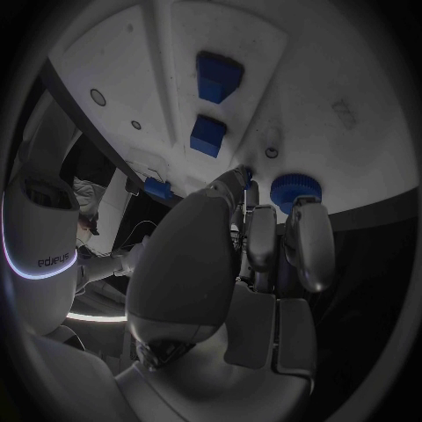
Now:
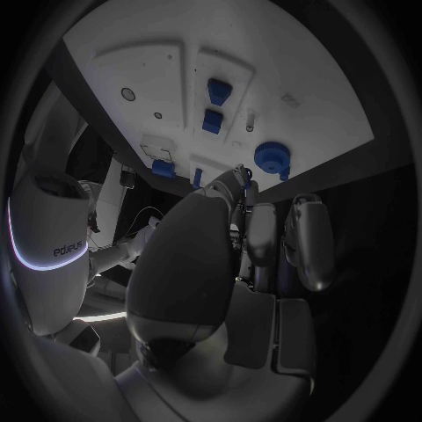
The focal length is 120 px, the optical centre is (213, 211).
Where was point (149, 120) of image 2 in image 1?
[129, 131]
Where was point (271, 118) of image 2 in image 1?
[307, 138]
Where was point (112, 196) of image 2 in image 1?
[116, 200]
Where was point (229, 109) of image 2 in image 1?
[236, 115]
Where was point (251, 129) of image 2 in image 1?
[273, 154]
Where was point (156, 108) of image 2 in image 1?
[132, 115]
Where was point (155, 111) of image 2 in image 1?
[131, 119]
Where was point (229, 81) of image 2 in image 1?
[237, 55]
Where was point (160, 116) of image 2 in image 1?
[139, 126]
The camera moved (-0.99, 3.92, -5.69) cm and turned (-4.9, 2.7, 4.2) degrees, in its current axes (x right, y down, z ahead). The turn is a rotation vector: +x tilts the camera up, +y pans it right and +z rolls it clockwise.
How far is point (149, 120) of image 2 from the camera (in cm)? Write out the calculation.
Same point in image 1: (129, 131)
Lens distortion: too large to triangulate
Depth by eye: about 15.9 cm
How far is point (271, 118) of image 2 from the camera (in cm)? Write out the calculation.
Same point in image 1: (307, 138)
Lens distortion: too large to triangulate
Depth by eye: about 12.0 cm
